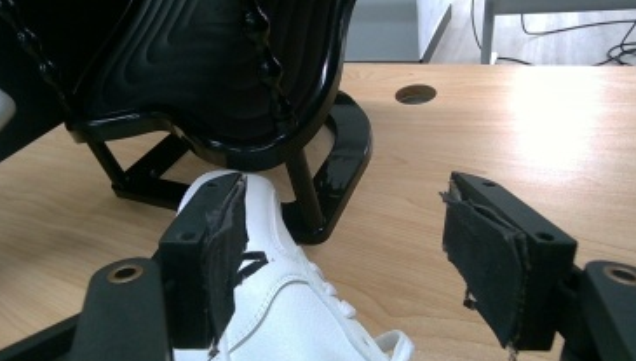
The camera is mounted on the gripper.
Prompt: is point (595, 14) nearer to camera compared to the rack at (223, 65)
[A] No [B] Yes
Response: A

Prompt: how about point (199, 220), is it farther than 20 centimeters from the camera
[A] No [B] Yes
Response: A

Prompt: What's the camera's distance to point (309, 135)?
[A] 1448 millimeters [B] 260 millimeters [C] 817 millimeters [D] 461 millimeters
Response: B

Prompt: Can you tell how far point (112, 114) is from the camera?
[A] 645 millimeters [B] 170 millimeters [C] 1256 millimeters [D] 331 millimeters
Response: D

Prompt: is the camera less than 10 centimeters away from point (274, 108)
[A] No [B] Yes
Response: A

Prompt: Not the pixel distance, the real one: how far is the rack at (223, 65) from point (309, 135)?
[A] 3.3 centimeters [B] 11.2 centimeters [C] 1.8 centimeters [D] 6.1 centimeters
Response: B

